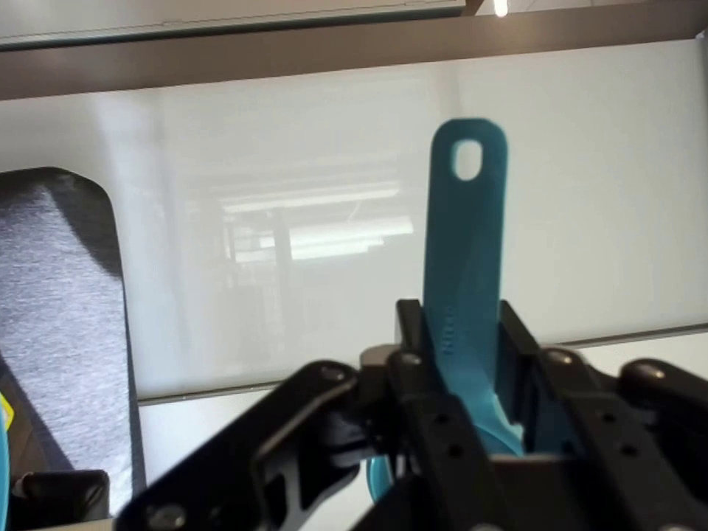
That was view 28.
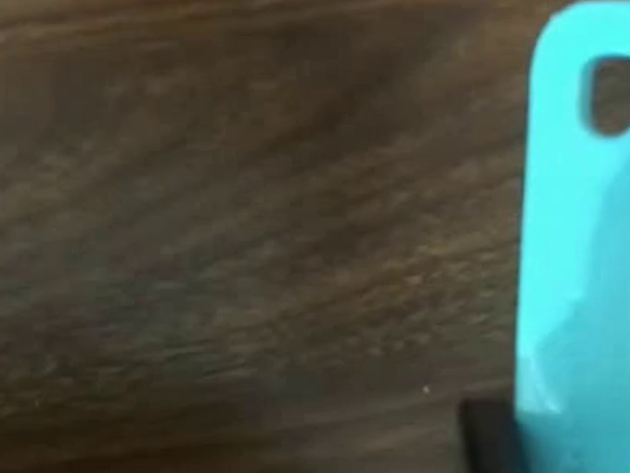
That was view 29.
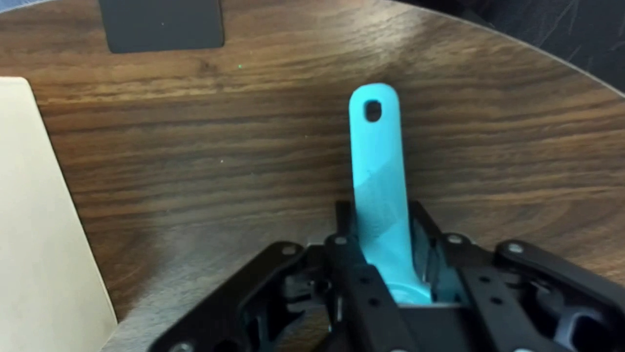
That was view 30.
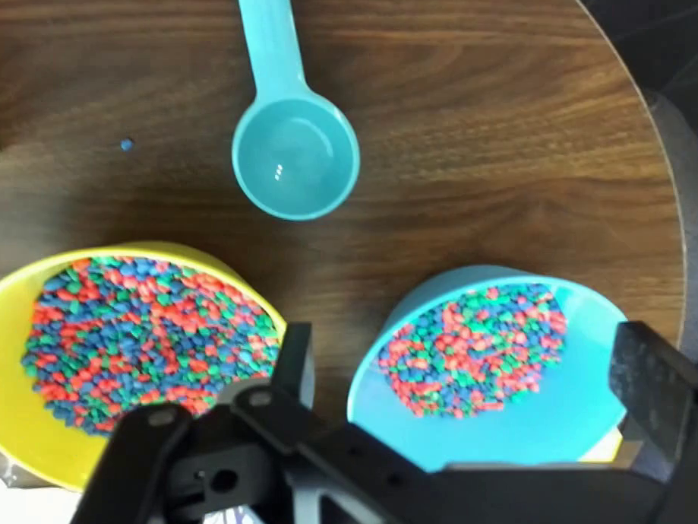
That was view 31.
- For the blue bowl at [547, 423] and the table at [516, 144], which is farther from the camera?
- It would be the blue bowl.
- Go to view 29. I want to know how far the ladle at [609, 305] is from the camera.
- Estimated at 0.16 m.
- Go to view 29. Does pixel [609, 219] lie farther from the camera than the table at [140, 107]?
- no
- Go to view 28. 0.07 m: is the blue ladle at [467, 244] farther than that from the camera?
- yes
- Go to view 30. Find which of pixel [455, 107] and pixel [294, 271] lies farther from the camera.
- Pixel [455, 107] sits farther back.
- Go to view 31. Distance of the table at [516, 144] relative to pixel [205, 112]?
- About 0.17 m, straight-line.
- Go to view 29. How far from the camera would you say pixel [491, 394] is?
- I'd say 0.26 m.
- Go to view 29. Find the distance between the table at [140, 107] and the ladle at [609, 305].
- About 0.11 m.
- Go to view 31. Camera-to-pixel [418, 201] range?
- Pixel [418, 201] sits about 0.33 m away.
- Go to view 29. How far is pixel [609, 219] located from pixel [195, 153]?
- I'd say 0.10 m.
